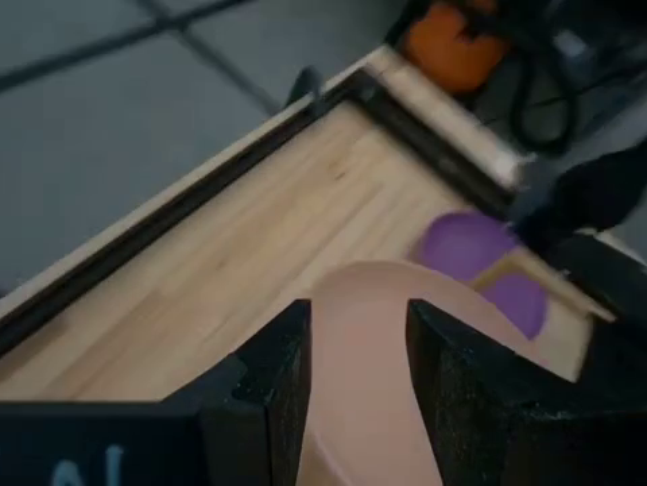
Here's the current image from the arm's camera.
State how much farther from the camera pixel (42, 108) is than pixel (464, 450). Give it in mm.

About 1381mm.

How far from the camera would you say pixel (108, 178) is (mm)?

About 1415mm.

Between pixel (233, 265) and pixel (368, 104), which is nearer the lens?

Pixel (233, 265).

Pick the farther one: pixel (450, 30) or pixel (646, 354).

Pixel (450, 30).

Now find how far pixel (368, 104) is from pixel (233, 265). Give it in mm.

About 354mm.

Kindly provide the distance between pixel (450, 30) and pixel (646, 354). Give it in mm.

About 2270mm.

Taking depth into account, what's the distance between pixel (464, 450) and pixel (108, 178) (mm)?

About 1542mm.

